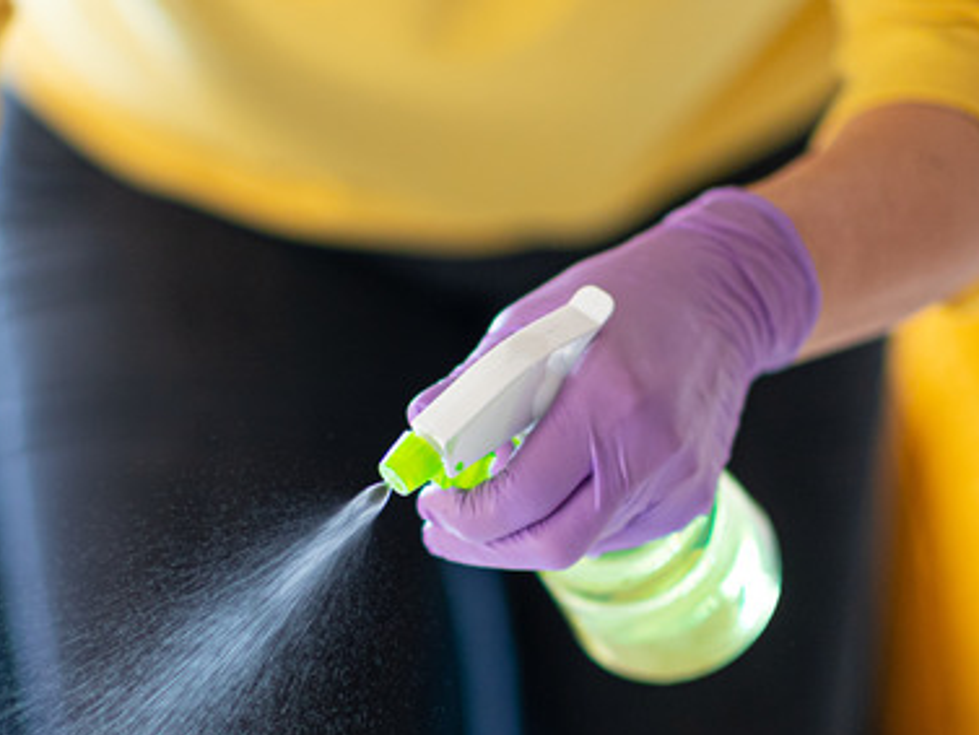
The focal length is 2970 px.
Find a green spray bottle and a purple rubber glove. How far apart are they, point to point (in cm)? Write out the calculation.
Green spray bottle: at (619, 588), depth ≈ 115.5 cm
Purple rubber glove: at (640, 388), depth ≈ 103.0 cm
Difference in the image plane ≈ 7.1 cm
Depth difference = 115.5 − 103.0 = 12.5 cm
Total distance = √(difference in the image plane² + depth difference²) = √(7.1² + 12.5²) = 14.4 cm
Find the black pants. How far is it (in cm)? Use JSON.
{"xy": [299, 422], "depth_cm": 141.4}
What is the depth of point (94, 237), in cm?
142.9
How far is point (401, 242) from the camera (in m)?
1.450
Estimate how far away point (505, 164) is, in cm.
141.7
